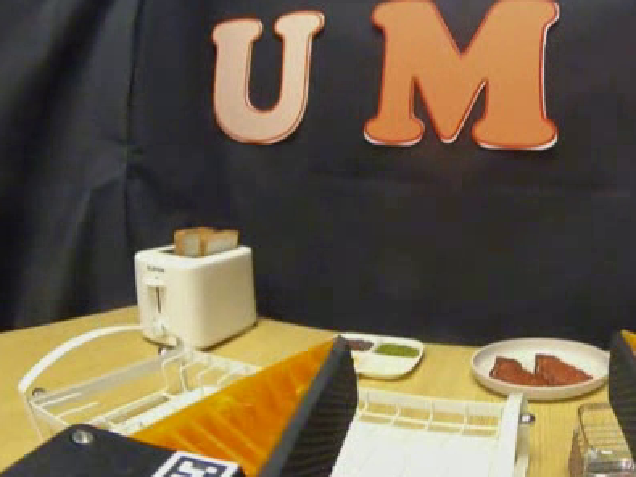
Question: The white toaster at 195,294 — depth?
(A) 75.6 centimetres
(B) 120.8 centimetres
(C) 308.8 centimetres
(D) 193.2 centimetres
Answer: (A)

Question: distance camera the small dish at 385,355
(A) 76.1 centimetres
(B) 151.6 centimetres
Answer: (A)

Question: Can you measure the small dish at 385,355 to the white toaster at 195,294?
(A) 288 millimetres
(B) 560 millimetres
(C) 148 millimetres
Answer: (A)

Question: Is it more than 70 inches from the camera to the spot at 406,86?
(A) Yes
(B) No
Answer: (B)

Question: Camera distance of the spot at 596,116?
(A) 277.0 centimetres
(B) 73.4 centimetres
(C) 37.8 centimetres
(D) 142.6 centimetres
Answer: (B)

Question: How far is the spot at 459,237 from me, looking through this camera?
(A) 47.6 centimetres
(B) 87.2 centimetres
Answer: (B)

